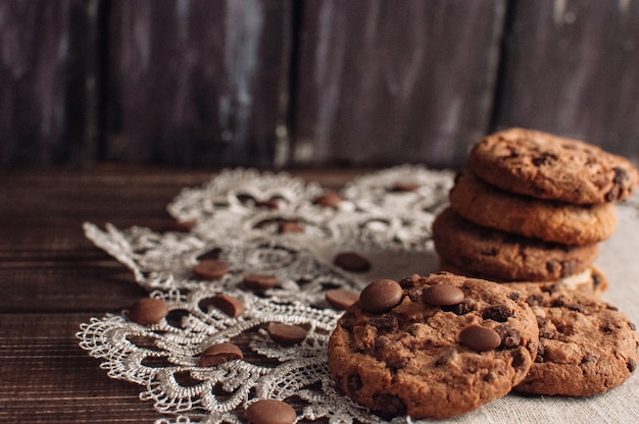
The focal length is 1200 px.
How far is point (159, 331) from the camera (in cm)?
37.5
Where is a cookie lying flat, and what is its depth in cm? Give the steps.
Pixel: (432, 345)
Endpoints: (328, 357), (536, 332)
Apparent size = √((536 - 328)² + (357 - 332)²) = 209 px
Physical size ≈ 5.9 cm
Depth = focal length · physical size / apparent size = 1200 · 5.9 / 209 = 33.9 cm
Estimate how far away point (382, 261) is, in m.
0.441
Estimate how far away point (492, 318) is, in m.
0.343
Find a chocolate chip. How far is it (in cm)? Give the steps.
Pixel: (219, 355)
Endpoints: (198, 361), (241, 350)
Apparent size = √((241 - 198)² + (361 - 350)²) = 44 px
Physical size ≈ 1.3 cm
Depth = focal length · physical size / apparent size = 1200 · 1.3 / 44 = 35.5 cm
